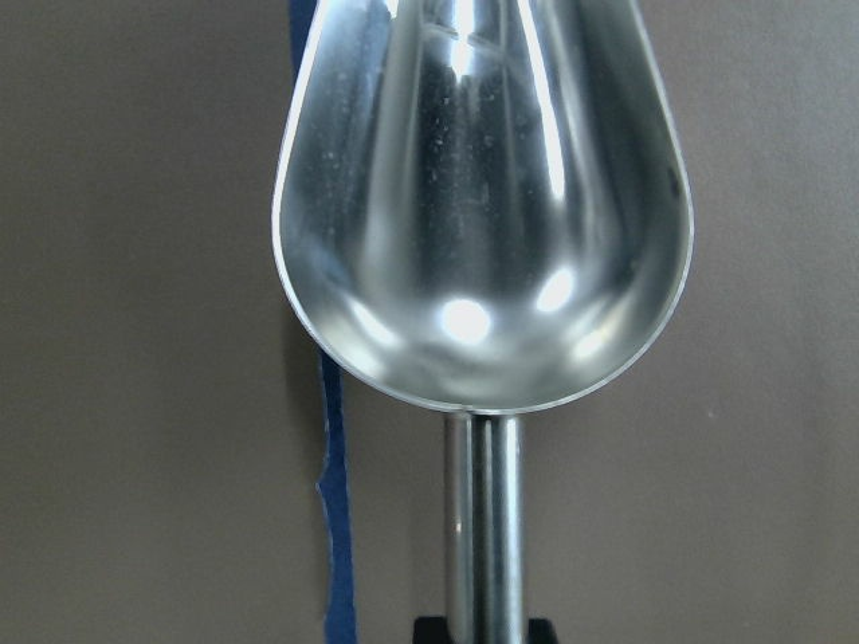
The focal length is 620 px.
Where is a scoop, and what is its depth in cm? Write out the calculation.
Pixel: (485, 207)
Edges: (302, 322), (665, 322)
Span in pixels = 665 - 302 = 363 px
True span ≈ 7.9 cm
Distance from the camera = focal length * true span / span in pixels = 620 * 7.9 / 363 = 13.5 cm
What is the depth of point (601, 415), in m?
0.199
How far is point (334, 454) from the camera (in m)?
0.194
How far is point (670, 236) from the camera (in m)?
0.143
